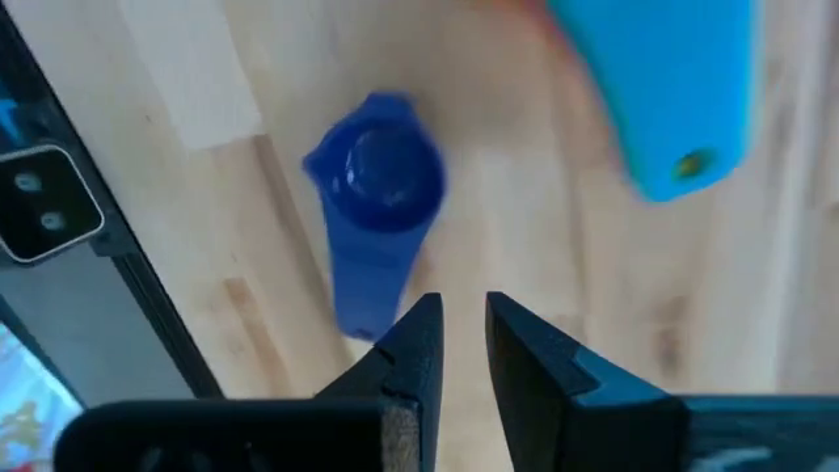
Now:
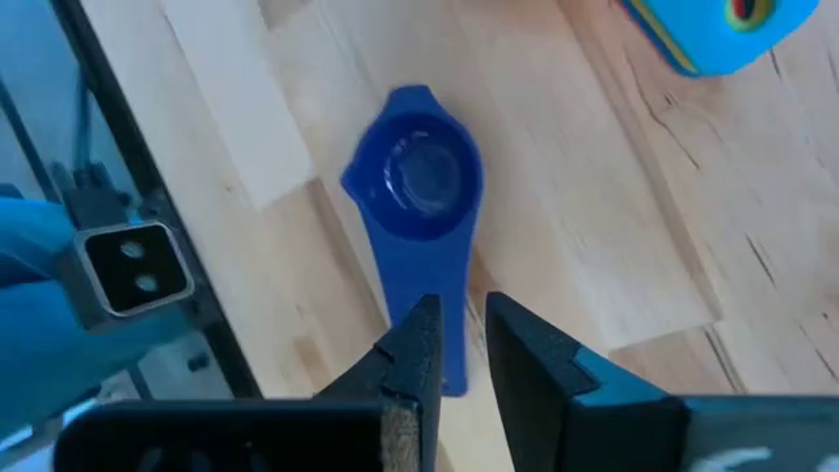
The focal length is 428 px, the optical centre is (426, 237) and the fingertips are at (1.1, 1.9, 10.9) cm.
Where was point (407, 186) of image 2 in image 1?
[366, 177]
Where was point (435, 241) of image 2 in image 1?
[392, 235]
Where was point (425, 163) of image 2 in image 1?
[387, 159]
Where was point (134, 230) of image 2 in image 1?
[26, 156]
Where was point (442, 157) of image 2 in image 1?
[405, 158]
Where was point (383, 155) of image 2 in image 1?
[348, 147]
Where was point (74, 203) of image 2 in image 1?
out of view
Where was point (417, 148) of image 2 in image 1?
[381, 144]
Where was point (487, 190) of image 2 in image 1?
[446, 203]
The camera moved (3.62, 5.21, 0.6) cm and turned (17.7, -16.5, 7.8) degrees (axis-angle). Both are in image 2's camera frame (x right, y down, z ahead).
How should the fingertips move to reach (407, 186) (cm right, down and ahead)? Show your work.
Match in image 1: (366, 177)
Lens distortion: small
Corrected for the turn = (366, 177) rotated by (-17.7, 16.5, -7.8) degrees = (492, 311)
Disparity in y = 311 - 186 = 125 px
Pixels from centre = 311 - 237 = 74 px
Depth = (focal length × move down - pixels from centre × move ahead) / disparity = (428 × 5.21 - 74 × 0.6) / 125 = (2229.88 - 44.4) / 125 = 2185.48 / 125 = 17.5 cm
Right of the camera = (x - centre x) × depth / focal length = (407 - 426) × 17.5 / 428 = -0.8 cm
Down from the camera = (y - centre y) × depth / focal length = (186 - 237) × 17.5 / 428 = -2.1 cm
From the fingertips = (right, down, depth) - fingertips = (-0.8, -2.1, 17.5) - (1.1, 1.9, 10.9) = (-1.9, -4.0, 6.6) cm
Would closing now pinch that exact spot? no
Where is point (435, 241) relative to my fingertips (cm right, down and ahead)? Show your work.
Match in image 1: (392, 235)
Lens distortion: small
Corrected for the turn = (392, 235) rotated by (-17.7, 16.5, -7.8) degrees = (528, 369)
Disparity in y = 369 - 241 = 128 px
Pixels from centre = 369 - 237 = 132 px
Depth = (focal length × move down - pixels from centre × move ahead) / disparity = (428 × 5.21 - 132 × 0.6) / 128 = (2229.88 - 79.2) / 128 = 2150.68 / 128 = 16.8 cm
Right of the camera = (x - centre x) × depth / focal length = (435 - 426) × 16.8 / 428 = 0.4 cm
Down from the camera = (y - centre y) × depth / focal length = (241 - 237) × 16.8 / 428 = 0.2 cm
From the fingertips = (right, down, depth) - fingertips = (0.4, 0.2, 16.8) - (1.1, 1.9, 10.9) = (-0.7, -1.7, 5.9) cm
Would closing now pinch that exact spot? no
